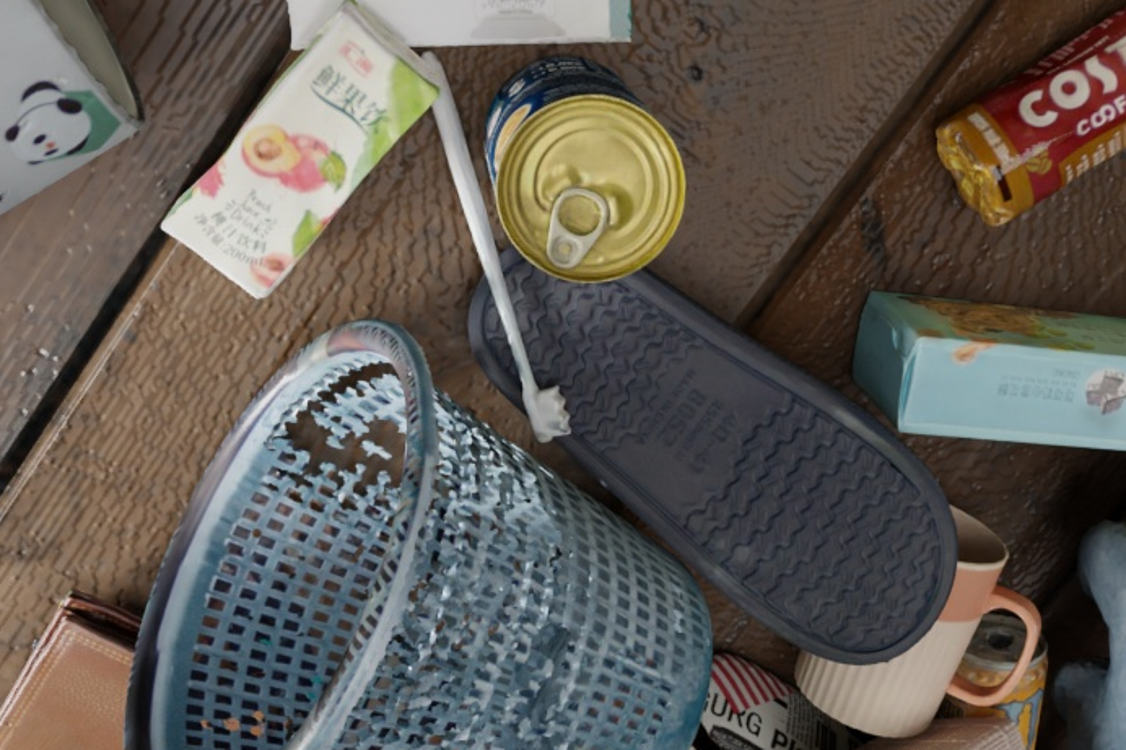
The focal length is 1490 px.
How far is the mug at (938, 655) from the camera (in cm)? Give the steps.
Edges: (823, 712), (1000, 539)
Actual span: about 12.9 cm
Apparent span = sqrt((1000 - 823)^2 + (712 - 539)^2) = 248 px
Distance = focal length * actual span / apparent span = 1490 * 12.9 / 248 = 77.5 cm
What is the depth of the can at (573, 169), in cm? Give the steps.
Edges: (581, 57), (581, 282)
Actual span: about 9.6 cm
Apparent span = 282 - 57 = 225 px
Distance = focal length * actual span / apparent span = 1490 * 9.6 / 225 = 63.6 cm
